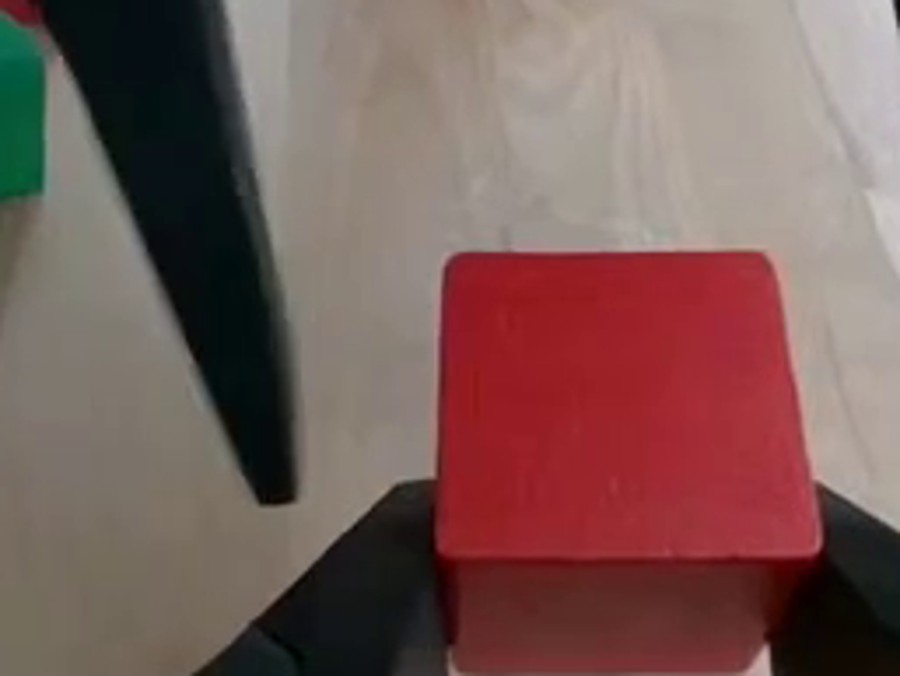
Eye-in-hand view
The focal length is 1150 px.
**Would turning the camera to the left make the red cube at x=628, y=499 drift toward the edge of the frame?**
Yes.

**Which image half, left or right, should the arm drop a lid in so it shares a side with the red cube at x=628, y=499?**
Right.

